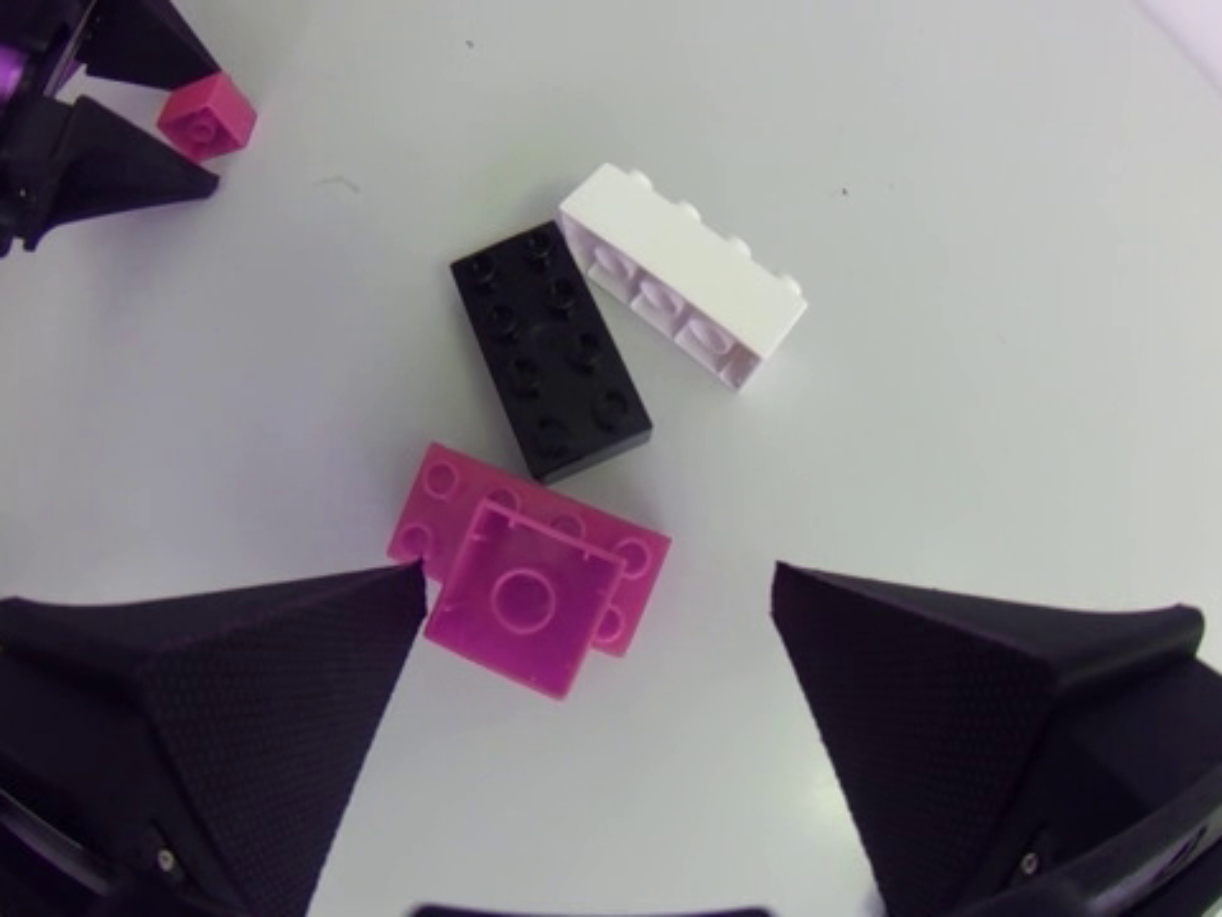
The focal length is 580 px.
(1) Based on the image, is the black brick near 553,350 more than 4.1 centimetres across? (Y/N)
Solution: N
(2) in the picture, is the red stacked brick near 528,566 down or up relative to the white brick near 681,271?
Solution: down
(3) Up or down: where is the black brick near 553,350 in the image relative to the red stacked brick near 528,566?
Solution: up
